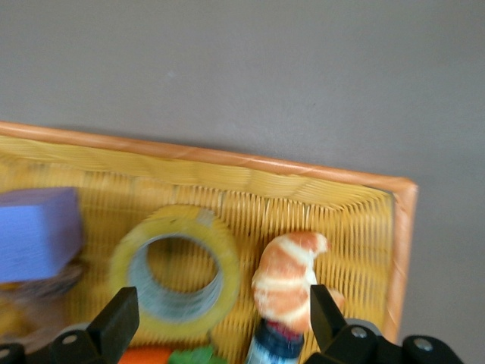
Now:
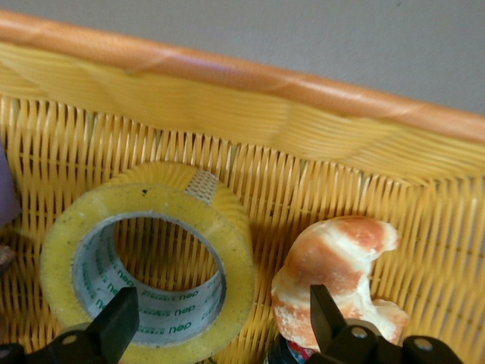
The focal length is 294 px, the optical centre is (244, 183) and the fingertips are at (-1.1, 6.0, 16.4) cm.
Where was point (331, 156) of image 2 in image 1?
[282, 195]
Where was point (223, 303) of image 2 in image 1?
[221, 289]
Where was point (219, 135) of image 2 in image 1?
[213, 186]
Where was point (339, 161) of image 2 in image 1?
[288, 198]
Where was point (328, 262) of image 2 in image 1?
[283, 259]
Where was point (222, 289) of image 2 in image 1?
[220, 280]
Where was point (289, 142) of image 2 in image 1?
[255, 188]
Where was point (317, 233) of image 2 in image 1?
[277, 242]
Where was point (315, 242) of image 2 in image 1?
[275, 248]
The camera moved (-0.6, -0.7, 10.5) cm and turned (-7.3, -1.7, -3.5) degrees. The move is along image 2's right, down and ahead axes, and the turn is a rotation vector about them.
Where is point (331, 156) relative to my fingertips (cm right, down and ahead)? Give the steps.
In image 1: (282, 195)
Lens distortion: small
Without the rotation = (282, 195) rotated by (7.3, 1.7, 3.5) degrees = (291, 160)
Shift in x = 291 − 331 = -40 px
Pixels from centre = 291 − 244 = 47 px
Depth = (focal length × move right − pixels from centre × move ahead) ÷ shift = (294 × (-0.6) − 47 × 10.5) ÷ (-40) = (-176.4 − 493.5) ÷ (-40) = -669.9 ÷ (-40) = 16.7 cm
Right of the camera = (x − centre x) × depth ÷ focal length = (331 − 244) × 16.7 ÷ 294 = 4.9 cm
Down from the camera = (y − centre y) × depth ÷ focal length = (156 − 183) × 16.7 ÷ 294 = -1.5 cm
Offset = (right, down, depth) − fingertips = (4.9, -1.5, 16.7) − (-1.1, 6.0, 16.4) = (6.0, -7.5, 0.3) cm
Between the fingers? no
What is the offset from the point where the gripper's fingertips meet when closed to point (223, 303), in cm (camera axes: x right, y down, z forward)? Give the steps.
In image 1: (221, 289)
Lens distortion: small
Without the rotation = (221, 289) rotated by (7.3, 1.7, 3.5) degrees = (225, 247)
Shift in y = 247 − 303 = -56 px
Pixels from centre = 247 − 183 = 64 px
Depth = (focal length × move down − pixels from centre × move ahead) ÷ shift = (294 × (-0.7) − 64 × 10.5) ÷ (-56) = (-205.8 − 672) ÷ (-56) = -877.8 ÷ (-56) = 15.7 cm
Right of the camera = (x − centre x) × depth ÷ focal length = (223 − 244) × 15.7 ÷ 294 = -1.1 cm
Down from the camera = (y − centre y) × depth ÷ focal length = (303 − 183) × 15.7 ÷ 294 = 6.4 cm
Offset = (right, down, depth) − fingertips = (-1.1, 6.4, 15.7) − (-1.1, 6.0, 16.4) = (0.0, 0.4, -0.7) cm
Between the fingers? yes
